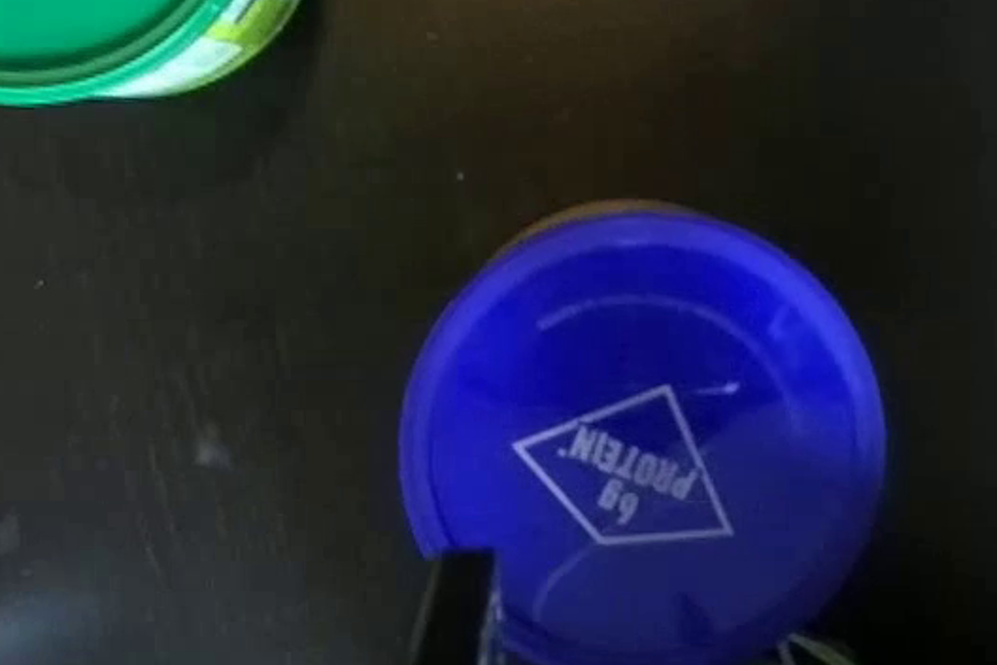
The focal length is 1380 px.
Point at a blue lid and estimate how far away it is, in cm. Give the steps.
Pixel: (646, 412)
Endpoints: (485, 268), (807, 619)
Apparent size = sqrt((807 - 485)**2 + (619 - 268)**2) = 476 px
Actual size ~ 8.6 cm
Depth = focal length * actual size / apparent size = 1380 * 8.6 / 476 = 24.9 cm
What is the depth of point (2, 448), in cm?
30.9
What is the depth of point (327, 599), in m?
0.319
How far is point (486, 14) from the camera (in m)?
0.293
